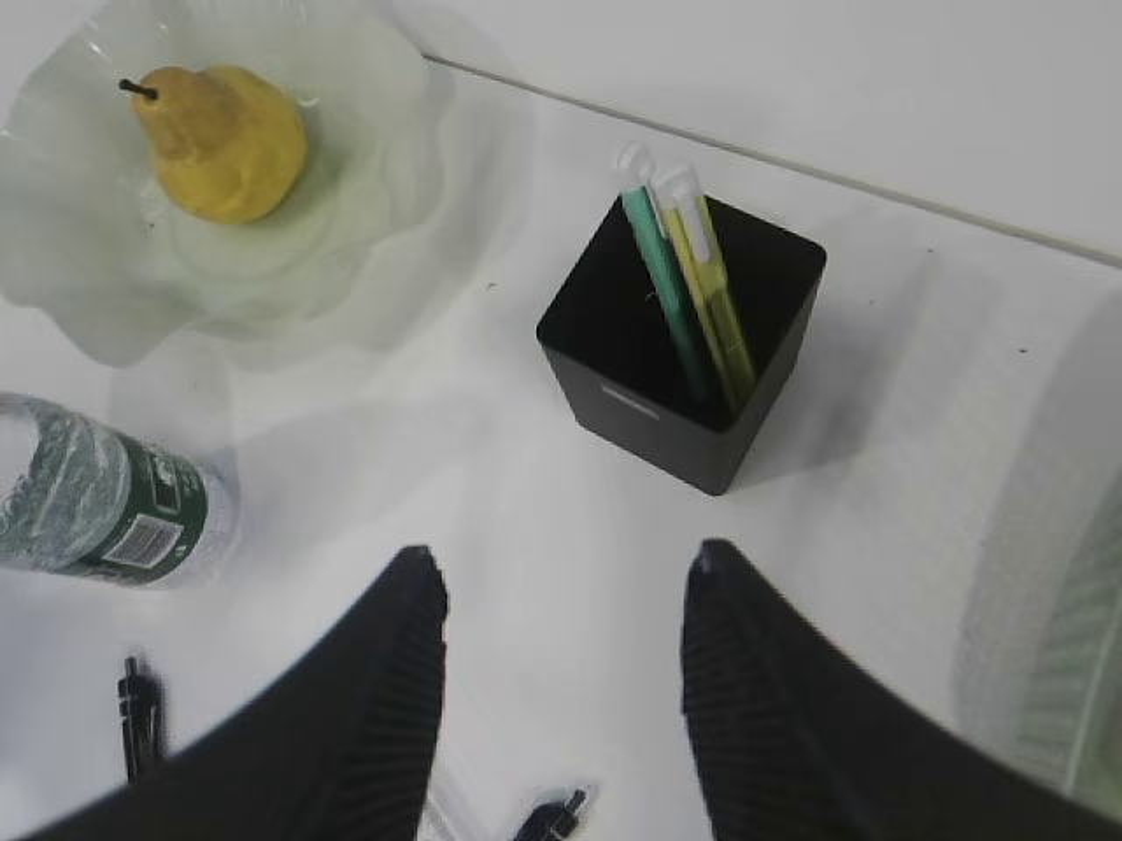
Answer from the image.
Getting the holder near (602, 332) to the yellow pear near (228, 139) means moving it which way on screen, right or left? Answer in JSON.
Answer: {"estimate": "left"}
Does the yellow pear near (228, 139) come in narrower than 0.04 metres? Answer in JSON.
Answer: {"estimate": false}
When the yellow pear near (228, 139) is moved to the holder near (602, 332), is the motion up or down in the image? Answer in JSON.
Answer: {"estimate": "down"}
